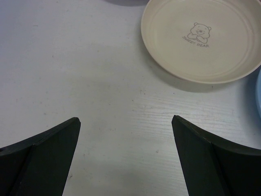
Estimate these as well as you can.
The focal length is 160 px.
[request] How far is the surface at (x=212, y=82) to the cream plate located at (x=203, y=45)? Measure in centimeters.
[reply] Just about 7.2 centimeters.
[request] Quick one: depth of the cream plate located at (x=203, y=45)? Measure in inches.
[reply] 10.5 inches.
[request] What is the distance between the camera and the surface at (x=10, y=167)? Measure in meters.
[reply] Looks like 0.065 meters.
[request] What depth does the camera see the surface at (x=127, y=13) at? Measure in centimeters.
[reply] Looks like 29.8 centimeters.
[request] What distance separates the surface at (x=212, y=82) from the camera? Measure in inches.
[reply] Somewhere near 9.2 inches.
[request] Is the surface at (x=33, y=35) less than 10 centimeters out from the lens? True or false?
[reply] false
